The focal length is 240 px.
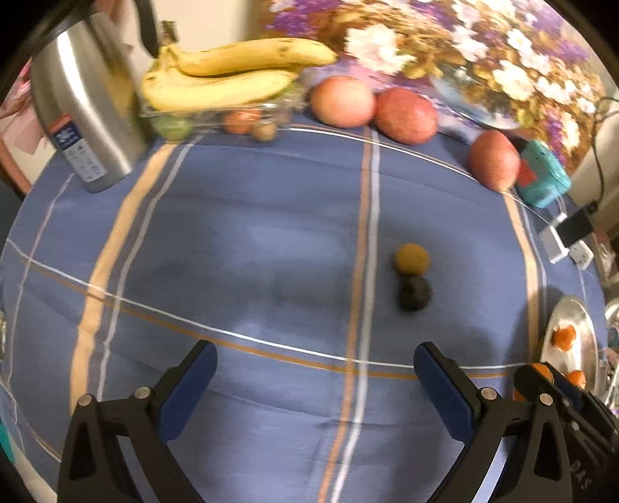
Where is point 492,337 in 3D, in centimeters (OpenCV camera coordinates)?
(16.2, 5.9, 16.4)

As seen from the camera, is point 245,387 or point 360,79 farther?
point 360,79

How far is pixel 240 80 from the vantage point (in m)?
0.164

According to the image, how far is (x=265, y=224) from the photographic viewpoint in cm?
18.3

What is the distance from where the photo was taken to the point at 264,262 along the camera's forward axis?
0.171m

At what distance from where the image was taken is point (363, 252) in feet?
0.594

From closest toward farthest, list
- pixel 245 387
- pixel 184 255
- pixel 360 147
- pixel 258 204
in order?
pixel 245 387
pixel 184 255
pixel 258 204
pixel 360 147

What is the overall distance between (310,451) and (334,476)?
28 mm

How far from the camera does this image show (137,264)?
16.0 cm

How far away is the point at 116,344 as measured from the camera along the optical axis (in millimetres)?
135

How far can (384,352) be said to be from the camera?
15.6 cm

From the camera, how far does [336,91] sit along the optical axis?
7.72 inches

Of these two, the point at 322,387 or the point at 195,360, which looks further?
the point at 322,387

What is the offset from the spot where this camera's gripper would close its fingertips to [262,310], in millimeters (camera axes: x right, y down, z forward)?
(-35, -9, 28)

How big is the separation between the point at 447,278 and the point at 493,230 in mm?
104

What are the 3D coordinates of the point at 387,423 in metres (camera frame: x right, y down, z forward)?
(0.052, 0.106, 0.137)

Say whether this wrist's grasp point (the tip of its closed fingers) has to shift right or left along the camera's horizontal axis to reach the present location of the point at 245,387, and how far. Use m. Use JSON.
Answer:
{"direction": "left", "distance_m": 0.044}

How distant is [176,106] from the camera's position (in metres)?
0.162

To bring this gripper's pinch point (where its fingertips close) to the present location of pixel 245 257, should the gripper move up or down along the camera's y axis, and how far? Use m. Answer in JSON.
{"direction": "up", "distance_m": 0.046}

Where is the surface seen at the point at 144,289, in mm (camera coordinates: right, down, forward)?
(-133, 14, 154)

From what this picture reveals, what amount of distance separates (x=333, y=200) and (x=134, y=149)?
0.775ft

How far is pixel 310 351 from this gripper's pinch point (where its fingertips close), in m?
0.028

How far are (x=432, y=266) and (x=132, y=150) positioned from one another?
33.4 cm

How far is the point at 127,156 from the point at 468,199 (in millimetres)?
390

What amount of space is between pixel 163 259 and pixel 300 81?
223mm

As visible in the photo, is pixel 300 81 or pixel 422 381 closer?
pixel 422 381

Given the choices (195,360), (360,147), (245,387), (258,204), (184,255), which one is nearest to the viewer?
(195,360)
